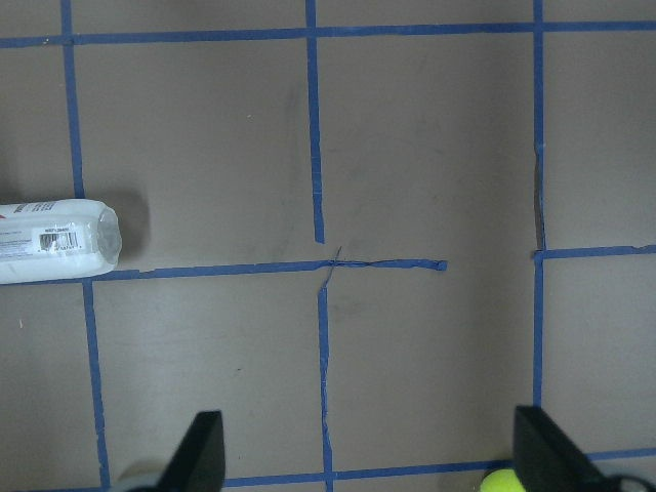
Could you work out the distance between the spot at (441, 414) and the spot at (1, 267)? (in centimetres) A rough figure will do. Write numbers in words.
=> forty-six centimetres
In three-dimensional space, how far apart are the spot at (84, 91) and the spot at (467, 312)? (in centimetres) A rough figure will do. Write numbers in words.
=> forty-six centimetres
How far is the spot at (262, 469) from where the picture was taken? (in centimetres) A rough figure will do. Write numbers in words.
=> fifty-two centimetres
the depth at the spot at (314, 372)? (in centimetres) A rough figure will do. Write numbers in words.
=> fifty-one centimetres
